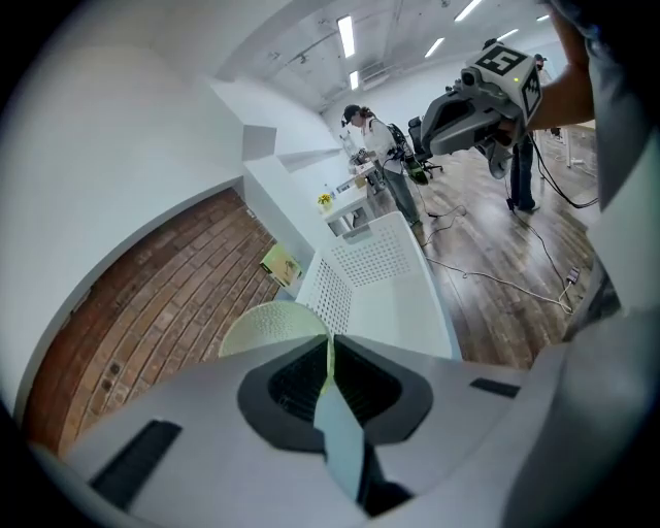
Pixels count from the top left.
More than 0.2 meters between the camera and the pale green cup @ column 270, row 322?
=> No
camera to point column 381, row 197 distance pls
=> 3.26 meters
Of point column 363, row 264 and point column 397, row 182, which lies nearer to the camera?
=> Point column 363, row 264
Please report the distance between the lens and point column 442, row 213.
=> 1.66 meters
How far from the camera would you say point column 322, row 268 is?
=> 0.44 meters
Distance of point column 463, row 220 from the lens?
=> 1.38 meters
